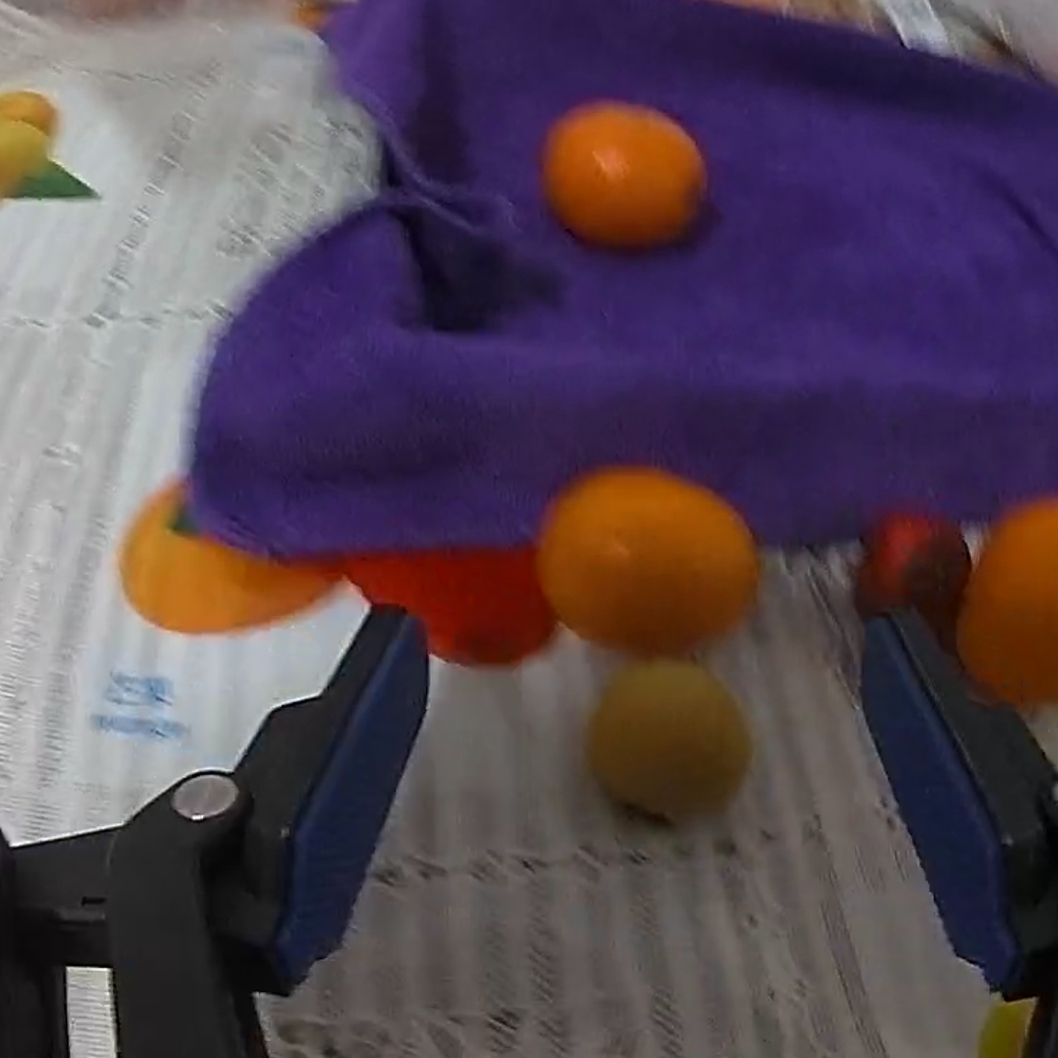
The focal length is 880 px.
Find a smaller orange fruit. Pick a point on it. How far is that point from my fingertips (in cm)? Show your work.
Where the fingertips would meet: at (643, 627), depth ≈ 13.1 cm
Smaller orange fruit: at (624, 176), depth ≈ 20.8 cm
Forward = object depth - fingertip depth = 20.8 - 13.1 = 7.7 cm
Right of the fingertips ≈ -0.5 cm
Down from the fingertips ≈ -8.8 cm
Total distance = sqrt(forward^2 + right^2 + down^2) = sqrt(7.7^2 + (-0.5)^2 + (-8.8)^2) = 11.7 cm
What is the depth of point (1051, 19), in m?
0.436
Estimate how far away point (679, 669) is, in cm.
13.0
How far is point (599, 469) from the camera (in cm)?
15.2
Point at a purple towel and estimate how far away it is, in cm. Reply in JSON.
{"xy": [892, 312], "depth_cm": 23.6}
